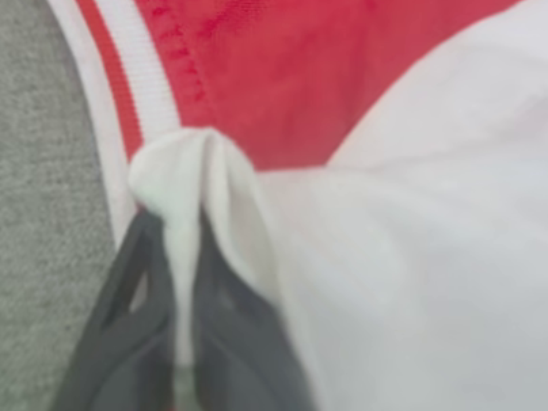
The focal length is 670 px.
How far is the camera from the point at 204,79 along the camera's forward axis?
0.116 metres

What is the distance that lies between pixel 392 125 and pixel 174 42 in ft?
0.137

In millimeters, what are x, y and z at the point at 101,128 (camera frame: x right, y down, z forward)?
(-29, -13, 110)

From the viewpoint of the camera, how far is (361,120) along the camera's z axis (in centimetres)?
12.0

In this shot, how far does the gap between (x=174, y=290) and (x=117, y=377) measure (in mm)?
16

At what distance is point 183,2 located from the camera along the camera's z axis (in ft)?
0.393

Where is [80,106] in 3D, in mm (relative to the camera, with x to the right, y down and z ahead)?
(-34, -17, 113)

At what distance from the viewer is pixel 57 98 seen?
0.113 meters

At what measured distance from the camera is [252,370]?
0.239 ft

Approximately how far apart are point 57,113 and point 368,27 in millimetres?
60

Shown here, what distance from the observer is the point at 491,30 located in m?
0.132

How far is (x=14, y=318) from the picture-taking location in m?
0.096

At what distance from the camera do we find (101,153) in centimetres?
10.8

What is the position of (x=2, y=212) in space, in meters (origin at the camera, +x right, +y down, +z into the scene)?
(-0.043, 0.001, 0.103)

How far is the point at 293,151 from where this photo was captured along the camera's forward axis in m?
0.115
